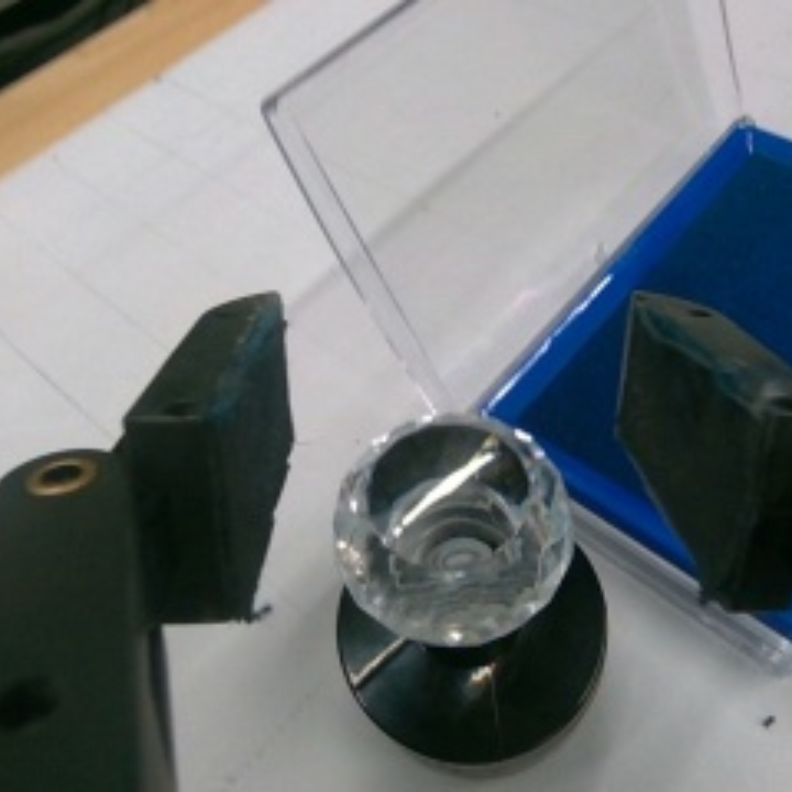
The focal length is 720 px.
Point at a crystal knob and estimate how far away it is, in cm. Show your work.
Location: (480, 582)
Endpoints: (334, 531), (569, 531)
Size in pixels = 569 - 334 = 235 px
True size: about 3.3 cm
Distance = focal length * true size / size in pixels = 720 * 3.3 / 235 = 10.1 cm
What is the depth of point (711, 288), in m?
0.18
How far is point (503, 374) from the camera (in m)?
0.18
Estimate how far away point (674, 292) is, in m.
0.18
